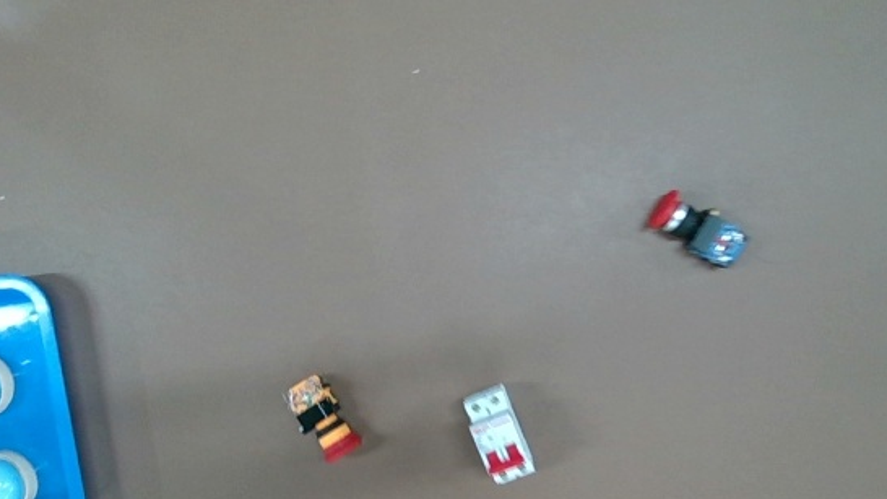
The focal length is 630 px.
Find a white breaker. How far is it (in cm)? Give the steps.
Pixel: (497, 434)
Edge pixels: (480, 392), (515, 478)
Size in pixels = sqrt((515 - 480)^2 + (478 - 392)^2) = 93 px
Physical size ≈ 7.7 cm
Distance from the camera = focal length * physical size / size in pixels = 630 * 7.7 / 93 = 52.2 cm
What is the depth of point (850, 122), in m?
0.542
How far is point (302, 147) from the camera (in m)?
0.564
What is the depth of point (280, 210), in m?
0.571
